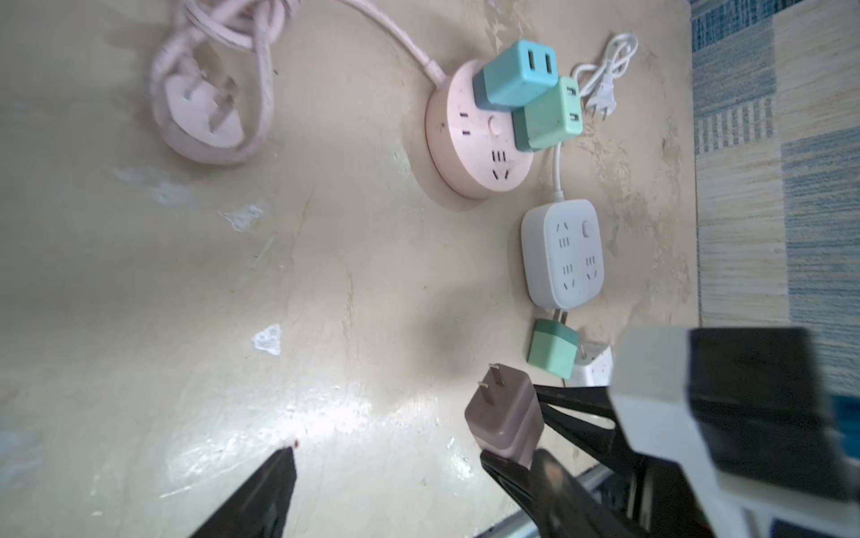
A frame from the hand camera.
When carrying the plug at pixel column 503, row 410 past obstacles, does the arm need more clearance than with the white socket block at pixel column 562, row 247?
No.
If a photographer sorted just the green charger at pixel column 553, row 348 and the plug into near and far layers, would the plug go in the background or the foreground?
The foreground.
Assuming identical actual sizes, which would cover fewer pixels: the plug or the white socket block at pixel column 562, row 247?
The white socket block.
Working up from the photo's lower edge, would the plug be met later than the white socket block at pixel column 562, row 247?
No.
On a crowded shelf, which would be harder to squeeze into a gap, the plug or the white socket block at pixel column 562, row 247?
The white socket block.
